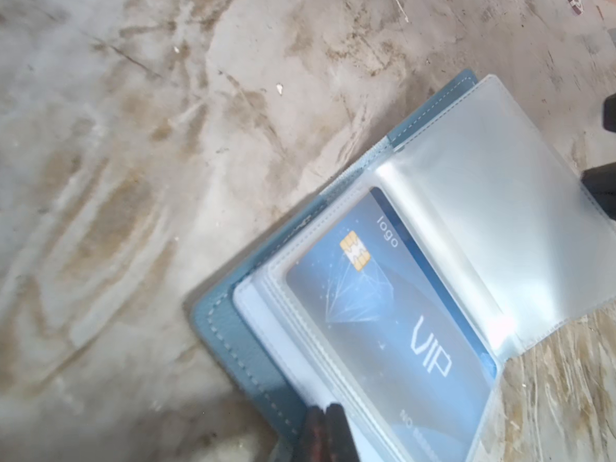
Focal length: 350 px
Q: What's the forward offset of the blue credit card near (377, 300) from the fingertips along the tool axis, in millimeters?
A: About 28 mm
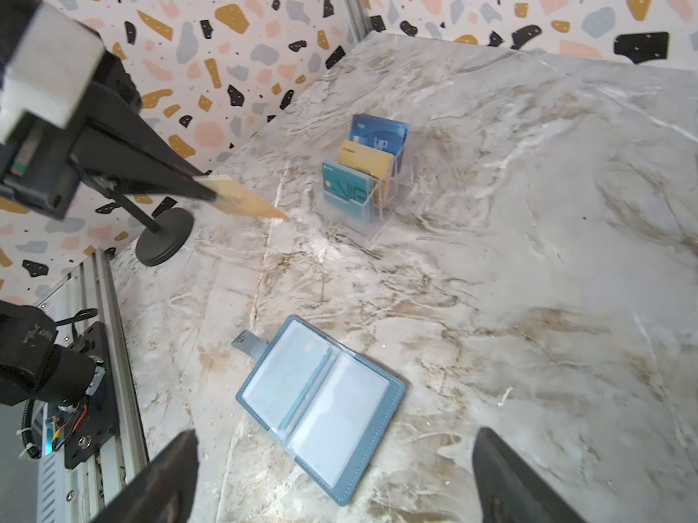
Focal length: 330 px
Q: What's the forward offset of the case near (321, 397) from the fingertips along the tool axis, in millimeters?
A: About 164 mm
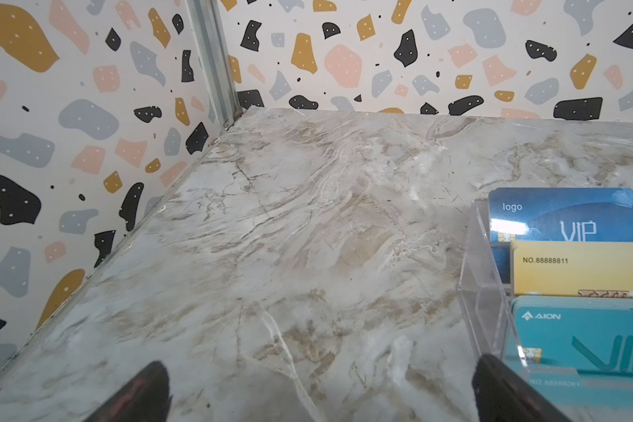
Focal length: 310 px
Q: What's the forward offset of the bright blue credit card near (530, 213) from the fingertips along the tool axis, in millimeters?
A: About 108 mm
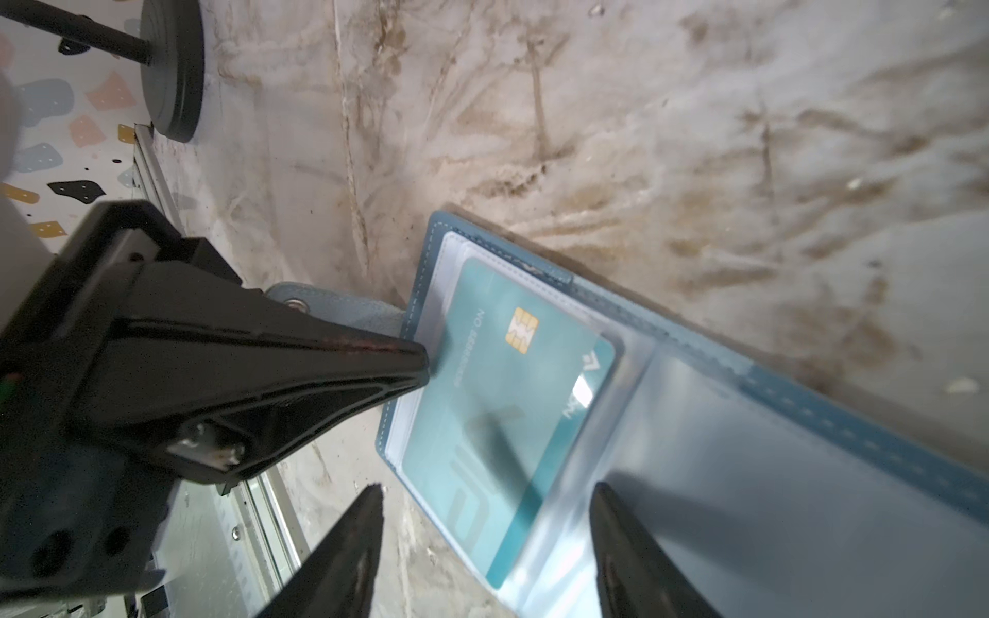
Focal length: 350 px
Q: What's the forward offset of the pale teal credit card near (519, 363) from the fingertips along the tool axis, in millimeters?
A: About 20 mm
